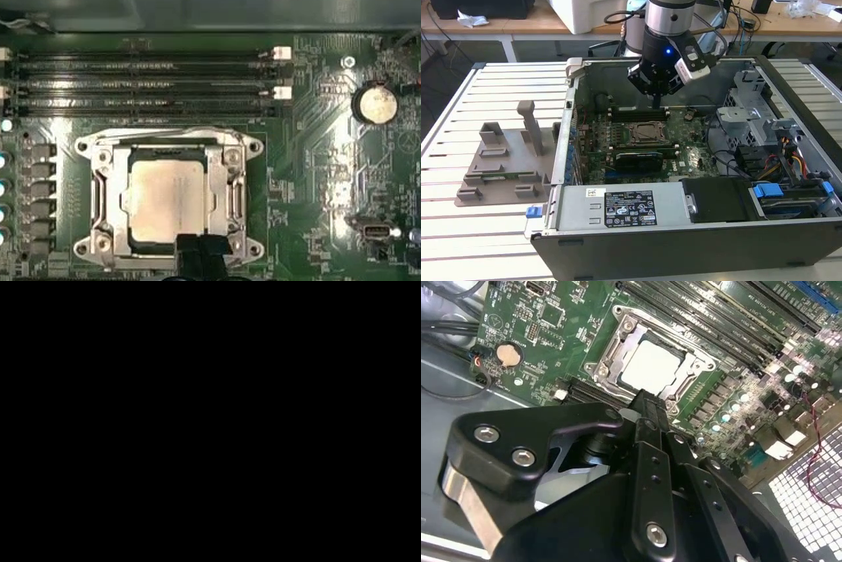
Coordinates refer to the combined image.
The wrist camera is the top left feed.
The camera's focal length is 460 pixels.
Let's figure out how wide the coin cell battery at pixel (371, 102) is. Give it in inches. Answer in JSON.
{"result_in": 1.0}
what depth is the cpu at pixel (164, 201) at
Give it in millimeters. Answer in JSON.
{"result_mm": 244}
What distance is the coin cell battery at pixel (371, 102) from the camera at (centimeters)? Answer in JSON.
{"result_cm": 24.7}
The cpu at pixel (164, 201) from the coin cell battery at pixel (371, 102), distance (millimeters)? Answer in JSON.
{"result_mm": 125}
